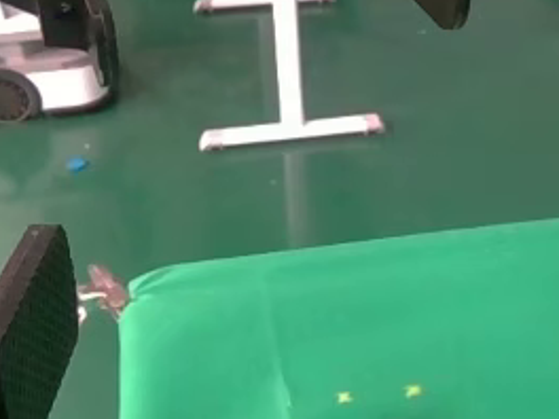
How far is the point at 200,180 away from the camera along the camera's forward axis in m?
2.047

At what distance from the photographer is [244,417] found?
0.793m

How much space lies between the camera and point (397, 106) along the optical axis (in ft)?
7.458

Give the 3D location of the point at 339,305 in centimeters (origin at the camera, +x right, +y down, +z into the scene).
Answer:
(6.0, 9.4, 90.7)

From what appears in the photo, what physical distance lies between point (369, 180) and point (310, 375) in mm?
1210

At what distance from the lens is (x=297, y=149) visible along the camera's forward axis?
2.135m

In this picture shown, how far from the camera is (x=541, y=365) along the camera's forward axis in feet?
2.694

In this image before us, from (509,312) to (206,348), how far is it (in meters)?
0.291

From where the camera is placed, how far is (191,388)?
82.5 cm

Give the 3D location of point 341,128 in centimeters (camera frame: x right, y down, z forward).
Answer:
(14.9, -19.3, 218.1)

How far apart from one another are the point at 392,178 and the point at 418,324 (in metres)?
1.156

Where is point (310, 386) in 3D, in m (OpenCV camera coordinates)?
(0.028, 0.156, 0.820)

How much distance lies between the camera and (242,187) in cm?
201.6

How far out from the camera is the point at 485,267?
3.084 feet

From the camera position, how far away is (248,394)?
81.5cm

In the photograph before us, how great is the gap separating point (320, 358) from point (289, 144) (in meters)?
1.333

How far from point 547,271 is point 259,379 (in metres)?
0.319
